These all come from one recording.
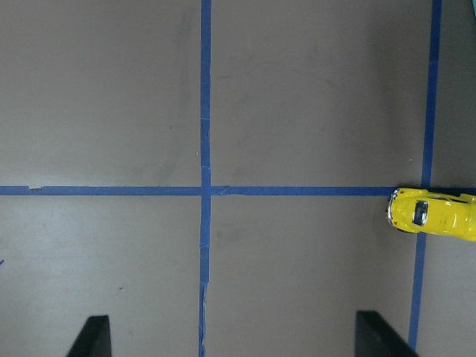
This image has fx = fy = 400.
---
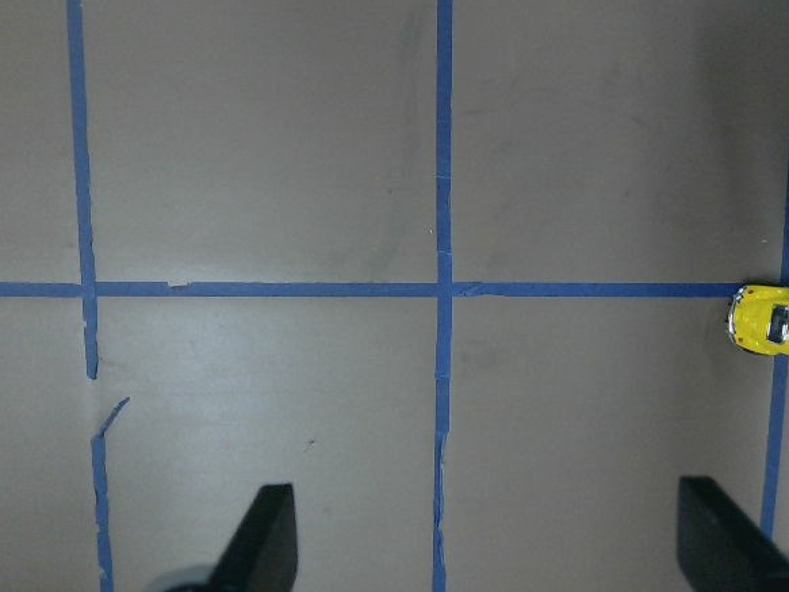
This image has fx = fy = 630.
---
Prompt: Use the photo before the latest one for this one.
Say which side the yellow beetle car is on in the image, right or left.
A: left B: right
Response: B

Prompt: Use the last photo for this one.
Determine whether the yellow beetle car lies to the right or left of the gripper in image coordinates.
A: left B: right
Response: B

